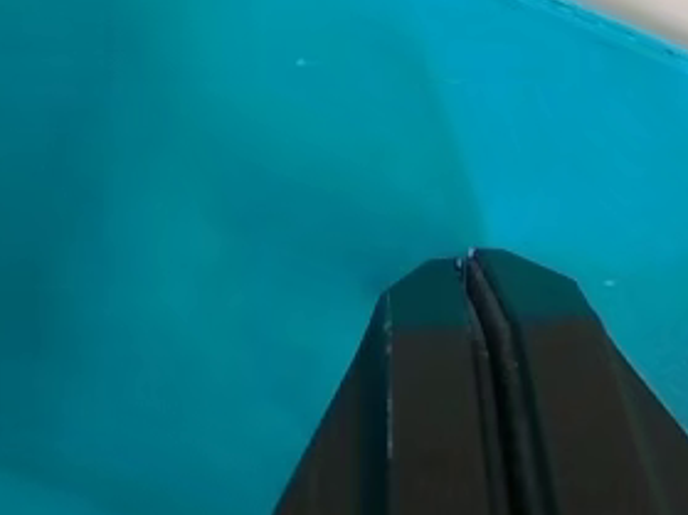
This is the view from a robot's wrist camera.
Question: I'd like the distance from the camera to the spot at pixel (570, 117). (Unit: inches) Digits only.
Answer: 4.5

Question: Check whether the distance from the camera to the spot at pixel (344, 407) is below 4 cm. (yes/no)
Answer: no

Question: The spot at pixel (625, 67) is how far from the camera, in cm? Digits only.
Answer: 11.3

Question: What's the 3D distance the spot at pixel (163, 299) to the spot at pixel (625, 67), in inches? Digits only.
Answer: 2.3

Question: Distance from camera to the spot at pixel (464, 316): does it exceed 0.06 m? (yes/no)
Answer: yes

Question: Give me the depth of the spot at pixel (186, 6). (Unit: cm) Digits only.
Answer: 10.9

